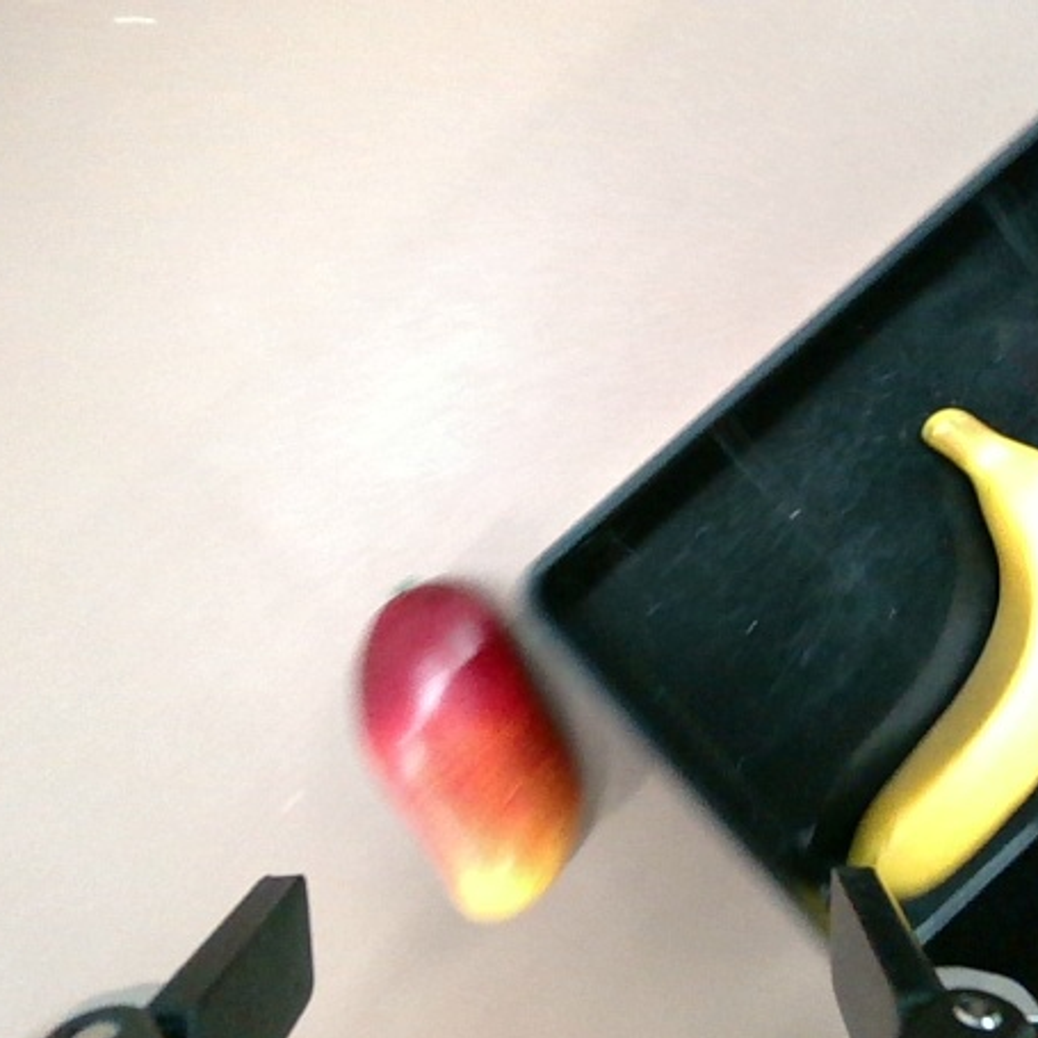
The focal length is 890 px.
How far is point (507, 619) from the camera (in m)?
0.347
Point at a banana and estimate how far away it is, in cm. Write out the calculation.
Pixel: (986, 751)
Edges: (959, 868), (1031, 448)
Size in pixels = √((1031 − 959)² + (868 − 448)²) = 426 px
Actual size ≈ 16.0 cm
Distance = focal length × actual size / size in pixels = 890 × 16.0 / 426 = 33.4 cm
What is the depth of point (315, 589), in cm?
33.8
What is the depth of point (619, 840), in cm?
35.8
